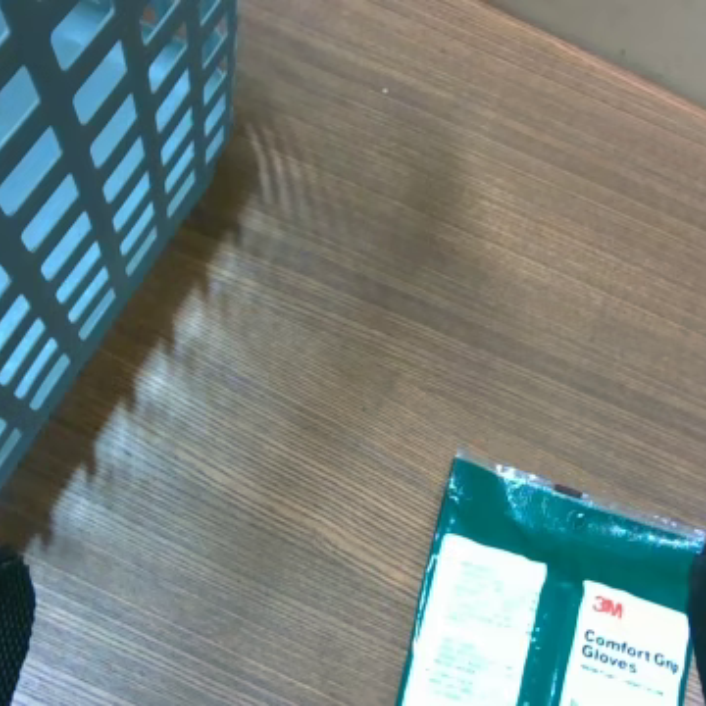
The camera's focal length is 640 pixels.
If the package were slid sideways to the nearer side edge of the photo, which edge would it reach, right or left?
right
If the package were pushed directly toward the centre of the photo, which way would it move in the image, left or right?
left
